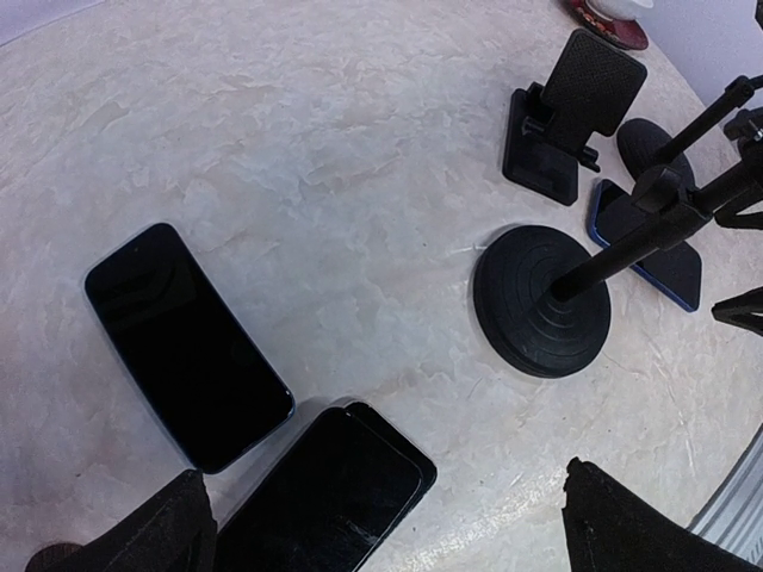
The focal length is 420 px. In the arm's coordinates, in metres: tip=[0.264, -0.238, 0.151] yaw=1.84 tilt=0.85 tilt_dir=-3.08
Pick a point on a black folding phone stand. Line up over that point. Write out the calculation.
Black folding phone stand: at (591, 88)
Going straight down, the gripper lands at: (334, 466)
Offset right in the picture ≈ 0.174 m
Offset up in the picture ≈ 0.243 m
Picture right, in the arm's axes = (cos(yaw), sin(yaw)) = (cos(1.84), sin(1.84)) = (-0.266, 0.964)
Picture up, in the arm's axes = (-sin(yaw), cos(yaw)) = (-0.964, -0.266)
Move = offset right * picture right + offset up * picture up = 0.174 * (-0.266, 0.964) + 0.243 * (-0.964, -0.266) = (-0.281, 0.103) m
Target = tip + move = (0.264, -0.238) + (-0.281, 0.103) = (-0.017, -0.135) m
Length of the move = sqrt((-0.281)^2 + 0.103^2) = 0.299 m
Lined up before the move (within 0.02 m)? 0.299 >= 0.02, so no
